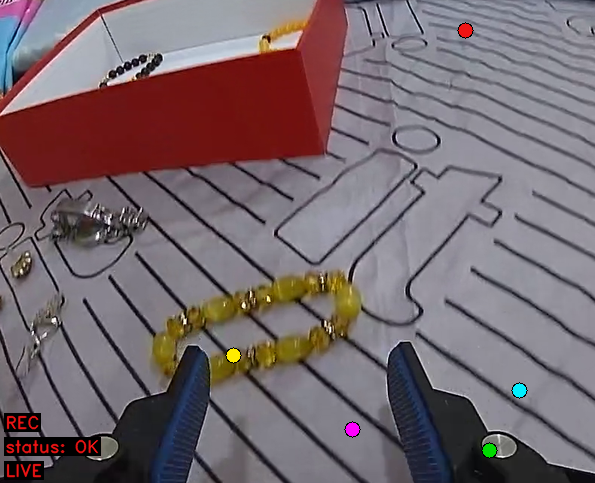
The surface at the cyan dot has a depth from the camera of 14.9 cm.
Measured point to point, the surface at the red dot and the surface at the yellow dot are 29.0 cm apart.
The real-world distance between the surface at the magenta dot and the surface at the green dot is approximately 8.8 cm.
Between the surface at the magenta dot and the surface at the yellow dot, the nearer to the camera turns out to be the surface at the magenta dot.
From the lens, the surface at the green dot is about 7.4 cm away.
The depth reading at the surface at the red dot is 31.5 cm.
